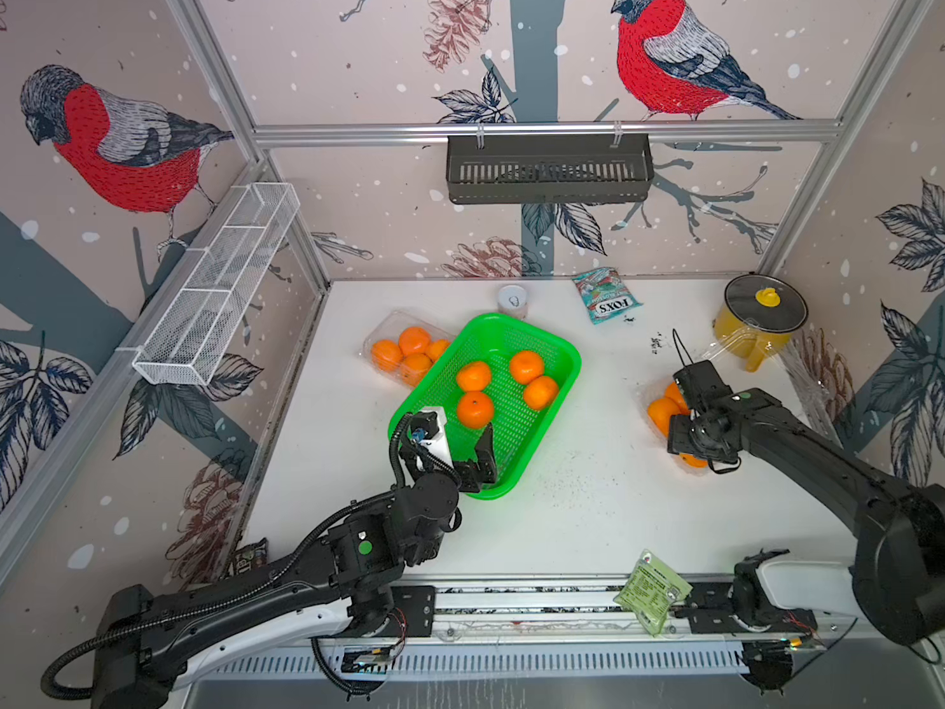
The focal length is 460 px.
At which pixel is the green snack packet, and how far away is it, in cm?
(650, 594), 75.4 cm
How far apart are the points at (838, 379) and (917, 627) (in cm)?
66.4
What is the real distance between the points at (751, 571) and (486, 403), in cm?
51.9
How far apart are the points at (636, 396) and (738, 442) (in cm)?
33.4
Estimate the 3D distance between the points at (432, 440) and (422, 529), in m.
0.112
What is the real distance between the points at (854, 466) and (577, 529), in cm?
48.1
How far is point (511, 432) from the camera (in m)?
0.951
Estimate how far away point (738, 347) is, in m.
0.976
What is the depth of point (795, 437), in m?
0.548
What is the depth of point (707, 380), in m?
0.707
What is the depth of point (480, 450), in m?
0.660
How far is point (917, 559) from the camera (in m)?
0.416
